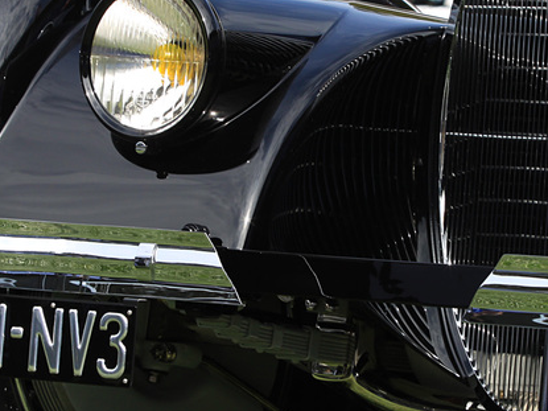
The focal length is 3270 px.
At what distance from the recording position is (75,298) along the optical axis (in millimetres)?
5422

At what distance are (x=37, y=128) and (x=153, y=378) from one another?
2.01ft

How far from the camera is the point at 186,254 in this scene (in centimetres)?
517

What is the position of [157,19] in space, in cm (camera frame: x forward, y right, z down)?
(551, -20, -31)

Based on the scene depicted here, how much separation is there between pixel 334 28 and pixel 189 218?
27.2 inches

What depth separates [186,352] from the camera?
19.6 ft

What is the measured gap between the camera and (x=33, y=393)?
6.13 metres

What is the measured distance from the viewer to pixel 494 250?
5.82 metres

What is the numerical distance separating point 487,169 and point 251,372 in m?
0.82

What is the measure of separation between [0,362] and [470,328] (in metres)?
0.87

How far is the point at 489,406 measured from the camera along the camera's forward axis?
561cm

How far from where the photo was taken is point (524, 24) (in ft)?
19.0

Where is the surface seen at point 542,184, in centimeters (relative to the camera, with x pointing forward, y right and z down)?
(563, 46, -4)

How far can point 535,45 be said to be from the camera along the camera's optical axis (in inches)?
226

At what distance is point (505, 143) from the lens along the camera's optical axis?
228 inches

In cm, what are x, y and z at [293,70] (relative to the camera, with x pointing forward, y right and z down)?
(573, 3, -24)

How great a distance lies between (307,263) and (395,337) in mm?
630

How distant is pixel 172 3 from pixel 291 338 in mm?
619
